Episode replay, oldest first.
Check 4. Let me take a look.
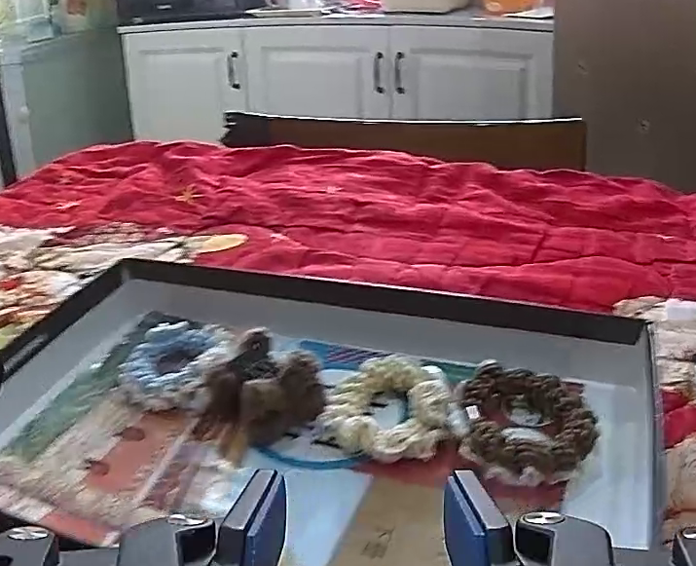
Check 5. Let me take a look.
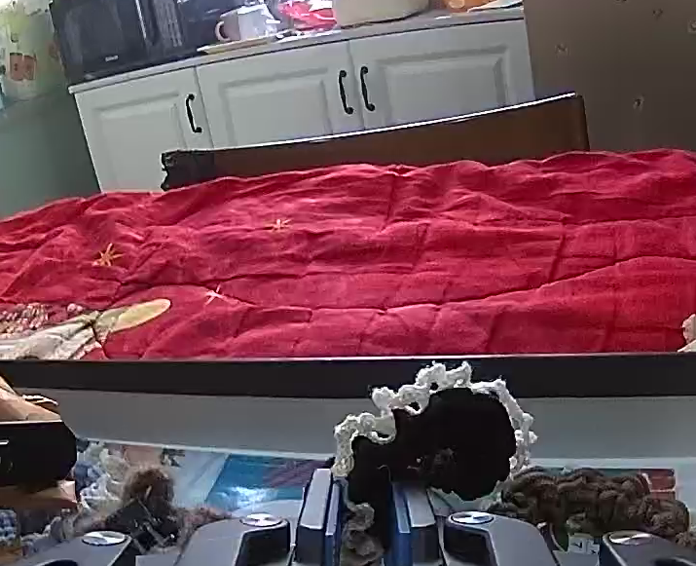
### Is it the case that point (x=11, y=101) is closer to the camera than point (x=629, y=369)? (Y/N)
N

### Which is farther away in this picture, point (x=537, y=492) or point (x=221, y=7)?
point (x=221, y=7)

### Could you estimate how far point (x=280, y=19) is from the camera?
approx. 193.1 cm

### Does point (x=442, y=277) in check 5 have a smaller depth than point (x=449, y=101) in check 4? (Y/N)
Y

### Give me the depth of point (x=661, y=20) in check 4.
approx. 126.0 cm

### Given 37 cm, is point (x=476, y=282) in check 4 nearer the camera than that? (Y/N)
N

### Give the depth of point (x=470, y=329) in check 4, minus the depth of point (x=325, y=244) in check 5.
-6.5 cm

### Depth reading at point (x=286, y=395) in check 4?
approx. 32.4 cm

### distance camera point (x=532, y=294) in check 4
approx. 45.6 cm

